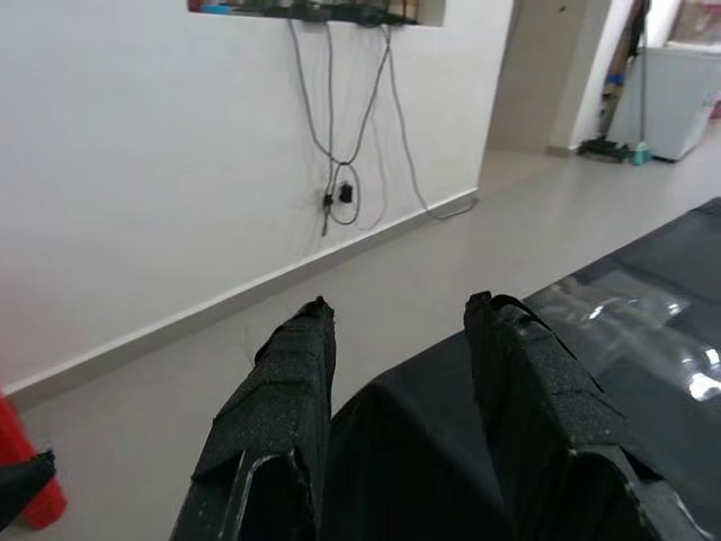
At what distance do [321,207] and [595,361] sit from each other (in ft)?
4.396

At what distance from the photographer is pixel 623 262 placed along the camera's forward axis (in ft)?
1.174

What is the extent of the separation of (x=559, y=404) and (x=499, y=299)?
0.107 feet

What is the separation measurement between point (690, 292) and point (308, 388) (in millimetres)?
345

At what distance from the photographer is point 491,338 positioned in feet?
0.280

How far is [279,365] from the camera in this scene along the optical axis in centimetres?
7.5

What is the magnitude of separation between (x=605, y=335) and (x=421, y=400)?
13.1 cm

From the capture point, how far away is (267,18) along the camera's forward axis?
1125 millimetres

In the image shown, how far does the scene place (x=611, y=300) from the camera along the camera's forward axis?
30.3 centimetres

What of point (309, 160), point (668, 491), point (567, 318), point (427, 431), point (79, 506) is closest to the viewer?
point (668, 491)

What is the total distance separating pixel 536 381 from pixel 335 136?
145.5 cm

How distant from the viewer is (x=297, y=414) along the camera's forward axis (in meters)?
0.064

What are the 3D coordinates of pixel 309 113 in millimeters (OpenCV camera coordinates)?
(-151, -442, 1338)

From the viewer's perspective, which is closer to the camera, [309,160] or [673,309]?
[673,309]

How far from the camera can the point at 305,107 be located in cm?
132.2

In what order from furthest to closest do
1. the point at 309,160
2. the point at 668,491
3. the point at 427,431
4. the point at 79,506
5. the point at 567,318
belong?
the point at 309,160 > the point at 79,506 > the point at 567,318 > the point at 427,431 > the point at 668,491

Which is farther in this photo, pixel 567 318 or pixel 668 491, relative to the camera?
pixel 567 318

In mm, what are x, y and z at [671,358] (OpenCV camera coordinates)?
(171, 52, 252)

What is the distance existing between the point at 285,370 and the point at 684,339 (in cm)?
28.1

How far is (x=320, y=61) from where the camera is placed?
1.297m

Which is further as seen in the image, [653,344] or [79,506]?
[79,506]

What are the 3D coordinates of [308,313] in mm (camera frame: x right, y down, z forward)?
(-11, 10, 96)

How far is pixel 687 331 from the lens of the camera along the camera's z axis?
27.6cm
